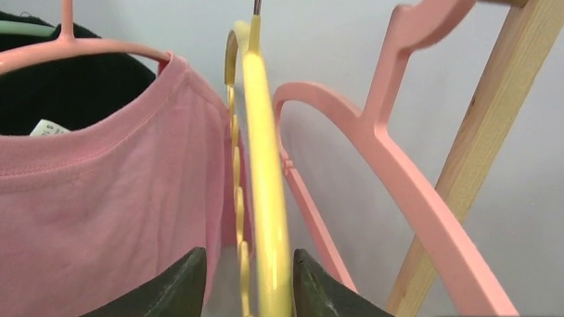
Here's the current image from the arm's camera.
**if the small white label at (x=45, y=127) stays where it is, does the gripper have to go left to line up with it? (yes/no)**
yes

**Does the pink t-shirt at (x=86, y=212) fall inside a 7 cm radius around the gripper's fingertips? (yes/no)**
no

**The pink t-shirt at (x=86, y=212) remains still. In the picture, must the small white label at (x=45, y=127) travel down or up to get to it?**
down

